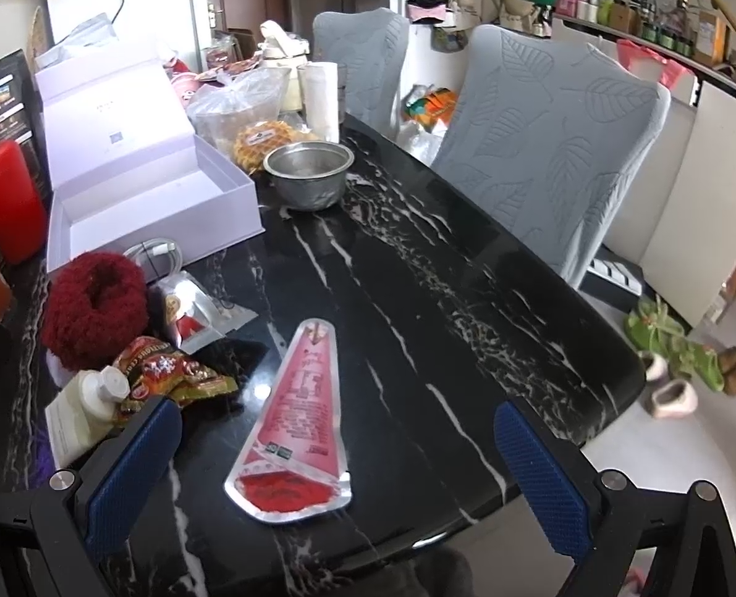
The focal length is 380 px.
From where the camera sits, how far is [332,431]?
0.228m

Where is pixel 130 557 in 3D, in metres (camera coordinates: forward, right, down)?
(0.155, -0.137, 0.158)

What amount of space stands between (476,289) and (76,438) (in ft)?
1.091

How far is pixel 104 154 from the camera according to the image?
16.02 inches

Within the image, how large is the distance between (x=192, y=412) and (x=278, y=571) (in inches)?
4.86

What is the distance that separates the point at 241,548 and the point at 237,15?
4.235m

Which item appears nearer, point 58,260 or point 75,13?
point 58,260

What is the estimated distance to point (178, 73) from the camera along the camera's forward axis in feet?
2.178

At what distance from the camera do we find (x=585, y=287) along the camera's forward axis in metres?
1.386

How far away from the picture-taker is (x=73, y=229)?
1.284ft

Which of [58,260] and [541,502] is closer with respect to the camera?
[541,502]

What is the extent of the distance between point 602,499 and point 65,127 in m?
0.675

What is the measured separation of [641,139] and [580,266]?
0.226 meters

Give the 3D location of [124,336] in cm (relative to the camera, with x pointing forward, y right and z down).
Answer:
(21.5, -16.1, 2.7)

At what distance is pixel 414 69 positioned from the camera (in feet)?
6.672

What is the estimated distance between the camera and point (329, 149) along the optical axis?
426 mm

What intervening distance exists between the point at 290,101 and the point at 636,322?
4.685 feet

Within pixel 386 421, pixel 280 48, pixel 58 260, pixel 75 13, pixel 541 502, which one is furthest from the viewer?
pixel 75 13

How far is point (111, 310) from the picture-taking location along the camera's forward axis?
219mm

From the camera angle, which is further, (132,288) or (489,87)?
(489,87)

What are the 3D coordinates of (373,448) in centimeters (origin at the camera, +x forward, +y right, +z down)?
(22.5, 0.5, 9.4)

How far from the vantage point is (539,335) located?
0.958ft

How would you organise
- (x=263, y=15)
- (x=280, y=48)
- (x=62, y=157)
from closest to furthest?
1. (x=62, y=157)
2. (x=280, y=48)
3. (x=263, y=15)
